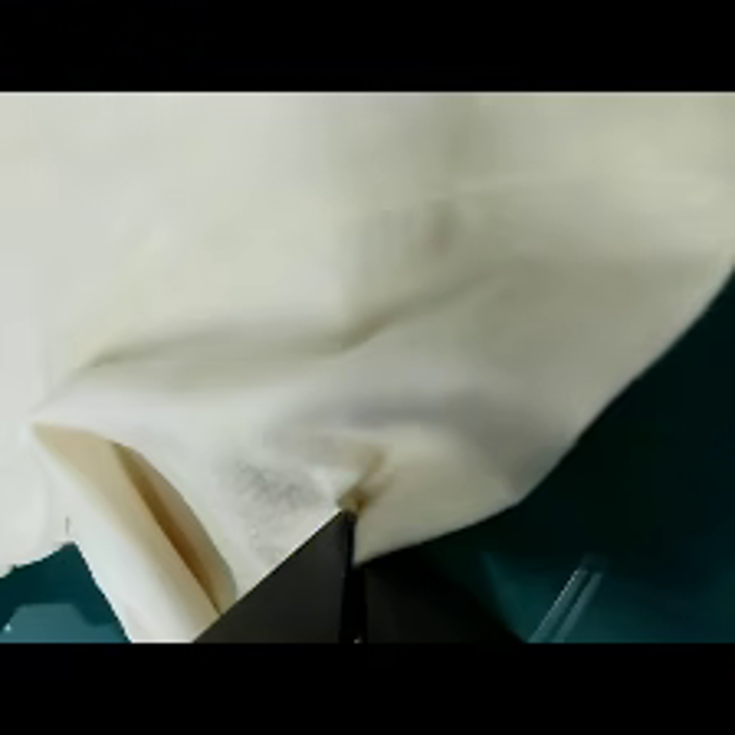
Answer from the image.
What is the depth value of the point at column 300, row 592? 12.3 centimeters
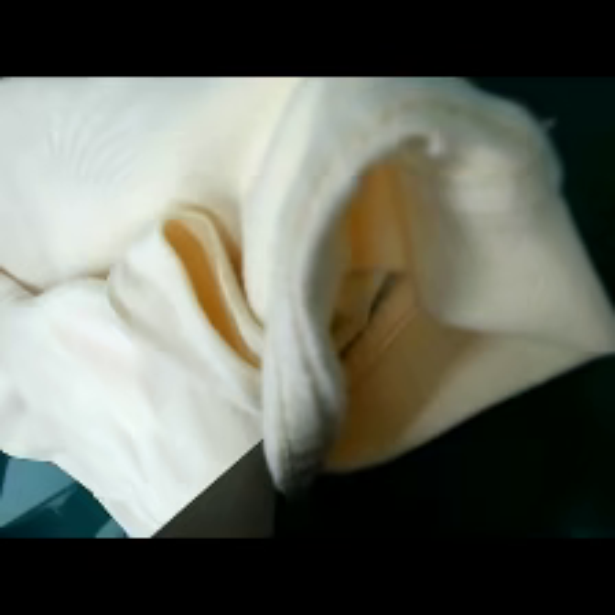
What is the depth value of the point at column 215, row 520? 11.3 centimeters
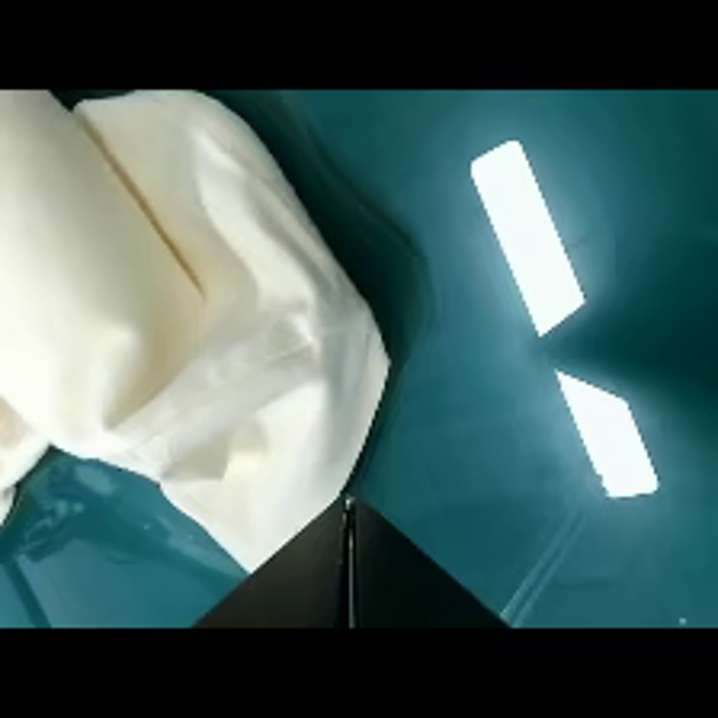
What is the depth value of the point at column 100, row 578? 36.2 centimeters
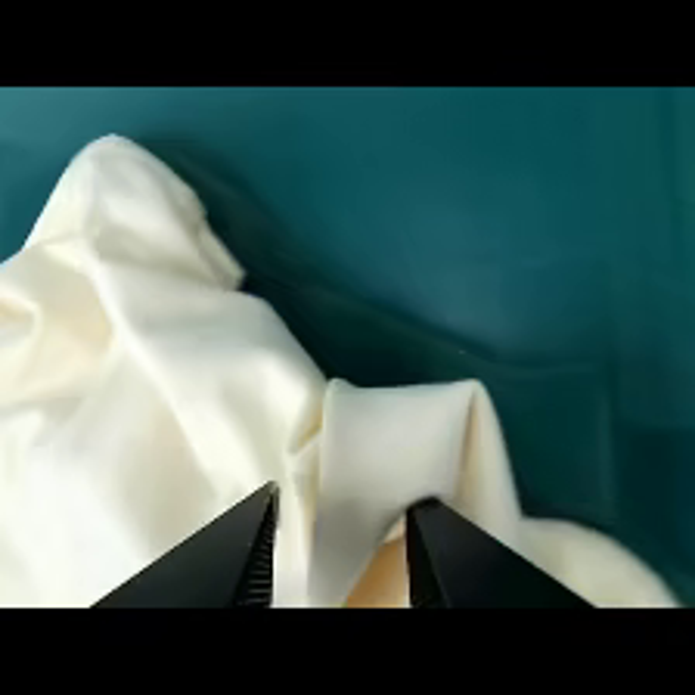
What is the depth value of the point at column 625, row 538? 21.5 centimeters
